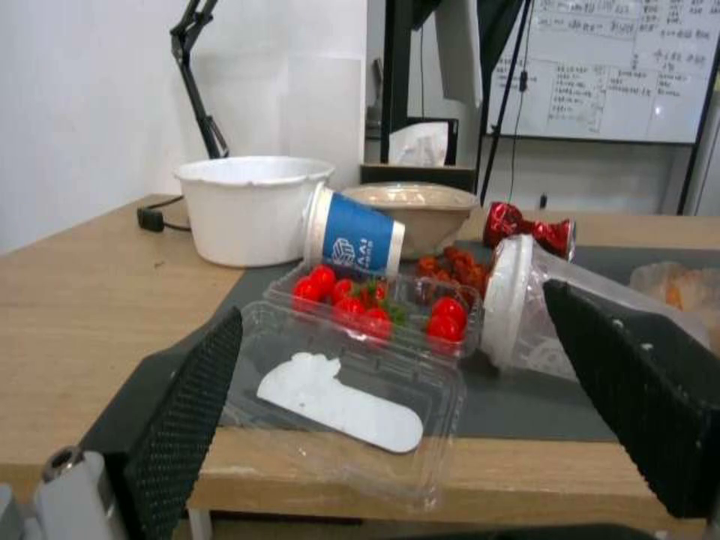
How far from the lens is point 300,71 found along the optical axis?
0.719 meters

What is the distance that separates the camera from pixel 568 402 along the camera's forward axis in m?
0.276

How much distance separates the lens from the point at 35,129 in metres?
0.796

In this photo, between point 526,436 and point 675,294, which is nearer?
point 526,436

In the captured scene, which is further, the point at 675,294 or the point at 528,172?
the point at 528,172

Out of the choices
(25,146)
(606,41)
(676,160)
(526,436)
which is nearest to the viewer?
(526,436)

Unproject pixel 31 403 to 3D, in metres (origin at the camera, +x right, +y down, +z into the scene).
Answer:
(-0.234, 0.068, 0.254)

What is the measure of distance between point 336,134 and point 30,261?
0.518 meters

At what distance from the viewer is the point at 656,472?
7.8 cm

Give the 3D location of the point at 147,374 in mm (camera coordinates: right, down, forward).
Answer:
(-49, 17, 82)

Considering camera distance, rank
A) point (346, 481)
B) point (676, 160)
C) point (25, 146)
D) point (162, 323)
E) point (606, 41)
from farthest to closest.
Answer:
point (676, 160) > point (606, 41) > point (25, 146) > point (162, 323) > point (346, 481)

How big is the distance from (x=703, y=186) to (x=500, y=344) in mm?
3391

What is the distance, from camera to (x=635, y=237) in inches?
25.52

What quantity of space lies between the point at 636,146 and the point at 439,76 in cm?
163.7

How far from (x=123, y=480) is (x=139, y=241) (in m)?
0.577

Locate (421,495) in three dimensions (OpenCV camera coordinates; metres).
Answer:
(0.033, 0.092, 0.203)

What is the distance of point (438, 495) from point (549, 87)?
8.999 ft

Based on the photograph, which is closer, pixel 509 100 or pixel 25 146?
pixel 25 146

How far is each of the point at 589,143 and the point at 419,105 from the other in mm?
1366

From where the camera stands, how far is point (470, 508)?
0.215 metres

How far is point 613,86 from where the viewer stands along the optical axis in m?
2.435

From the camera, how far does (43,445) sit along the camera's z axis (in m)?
0.223

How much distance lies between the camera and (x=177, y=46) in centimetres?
67.5
